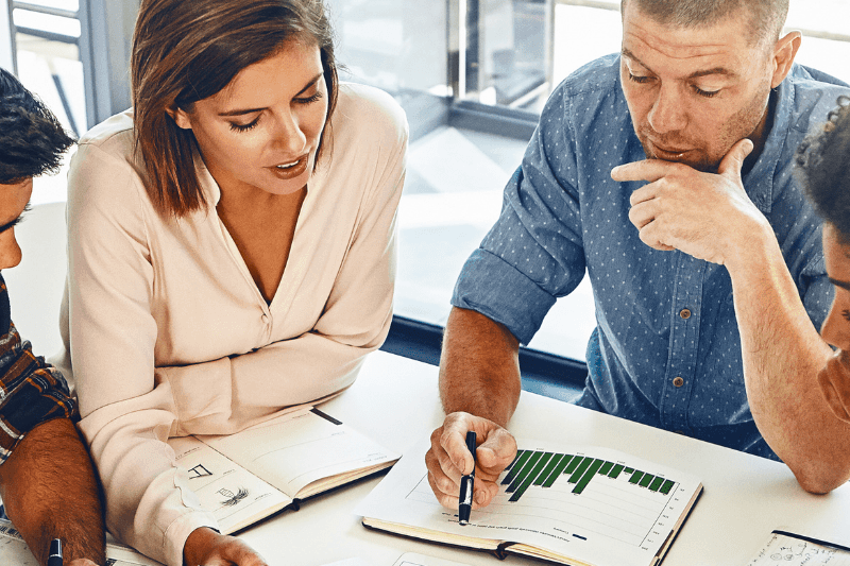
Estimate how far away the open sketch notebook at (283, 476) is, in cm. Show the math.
Endpoints: (214, 528), (395, 453)
Actual size ≈ 26.4 cm
Size in the image = √((395 - 214)² + (528 - 453)²) = 196 px
Focal length ≈ 1320 px
Distance = focal length × actual size / size in the image = 1320 × 26.4 / 196 = 177.8 cm
